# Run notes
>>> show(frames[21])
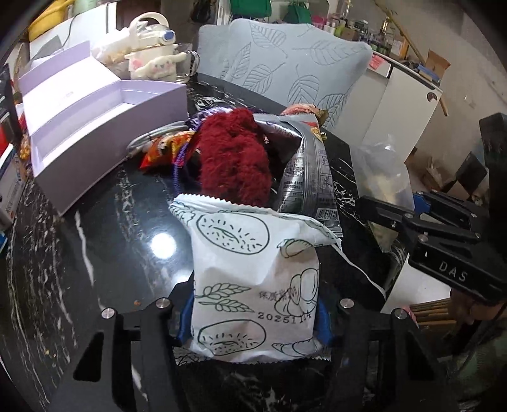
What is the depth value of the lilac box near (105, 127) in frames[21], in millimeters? 144 mm
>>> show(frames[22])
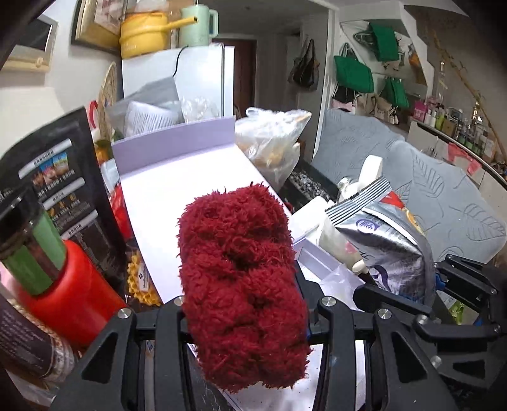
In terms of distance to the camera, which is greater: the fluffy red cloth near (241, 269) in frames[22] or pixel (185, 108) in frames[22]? pixel (185, 108) in frames[22]
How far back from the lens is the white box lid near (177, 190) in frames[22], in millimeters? 269 mm
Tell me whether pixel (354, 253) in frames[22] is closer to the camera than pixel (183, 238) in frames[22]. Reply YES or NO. NO
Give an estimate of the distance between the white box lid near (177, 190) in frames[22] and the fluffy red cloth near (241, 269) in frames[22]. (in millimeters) 233 mm
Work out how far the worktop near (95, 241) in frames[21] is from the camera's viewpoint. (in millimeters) 128 mm
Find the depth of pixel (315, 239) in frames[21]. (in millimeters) 76 mm
